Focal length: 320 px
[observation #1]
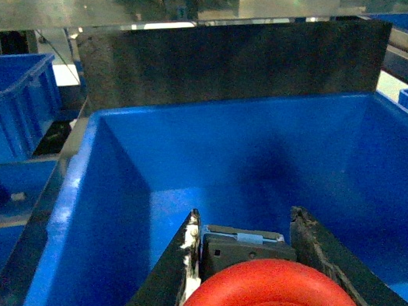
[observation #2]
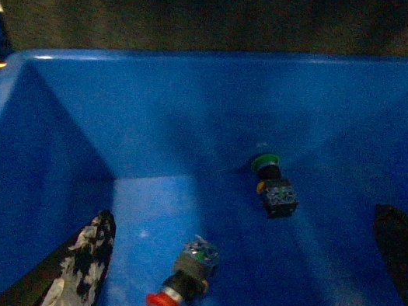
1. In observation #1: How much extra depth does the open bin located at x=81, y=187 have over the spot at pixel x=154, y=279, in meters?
0.275 m
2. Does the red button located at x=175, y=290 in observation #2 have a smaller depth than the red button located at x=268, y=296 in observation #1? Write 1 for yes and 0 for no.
0
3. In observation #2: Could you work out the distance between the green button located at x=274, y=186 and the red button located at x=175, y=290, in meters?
0.158 m
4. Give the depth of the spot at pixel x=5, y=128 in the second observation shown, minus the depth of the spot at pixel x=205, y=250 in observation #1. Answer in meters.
0.142 m
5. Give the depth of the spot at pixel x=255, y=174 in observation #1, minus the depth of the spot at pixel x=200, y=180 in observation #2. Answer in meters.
0.183 m
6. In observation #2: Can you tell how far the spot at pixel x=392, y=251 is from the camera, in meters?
0.090 m
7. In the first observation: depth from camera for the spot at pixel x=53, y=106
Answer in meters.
0.904 m
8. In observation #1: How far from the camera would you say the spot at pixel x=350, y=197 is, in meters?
0.544 m
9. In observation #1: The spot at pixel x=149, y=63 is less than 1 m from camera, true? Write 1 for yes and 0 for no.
1
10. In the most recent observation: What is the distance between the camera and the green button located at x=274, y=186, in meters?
0.358 m
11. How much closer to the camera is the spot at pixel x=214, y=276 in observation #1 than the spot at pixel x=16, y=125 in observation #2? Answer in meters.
0.182 m
